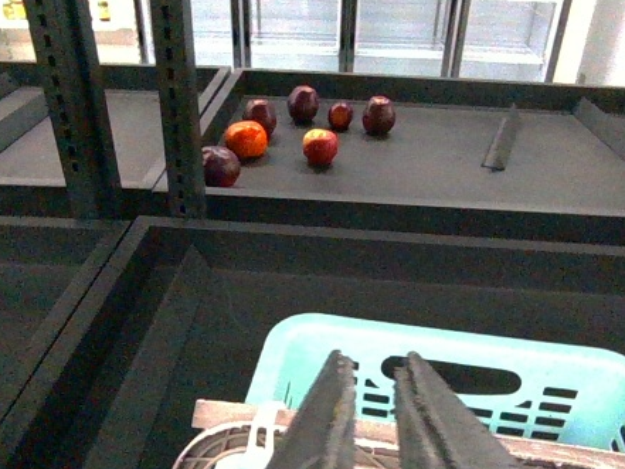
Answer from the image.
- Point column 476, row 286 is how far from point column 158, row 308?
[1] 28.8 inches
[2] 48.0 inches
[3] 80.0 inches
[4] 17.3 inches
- [4]
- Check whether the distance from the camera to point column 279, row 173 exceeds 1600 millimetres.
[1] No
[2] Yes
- [1]
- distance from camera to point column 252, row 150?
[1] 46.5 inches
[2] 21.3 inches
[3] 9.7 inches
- [1]
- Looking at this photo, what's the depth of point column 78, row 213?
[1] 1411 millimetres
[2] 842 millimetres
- [2]
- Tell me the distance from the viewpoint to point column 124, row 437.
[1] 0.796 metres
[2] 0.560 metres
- [2]
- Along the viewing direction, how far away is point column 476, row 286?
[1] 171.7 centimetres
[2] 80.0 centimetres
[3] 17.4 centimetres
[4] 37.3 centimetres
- [2]
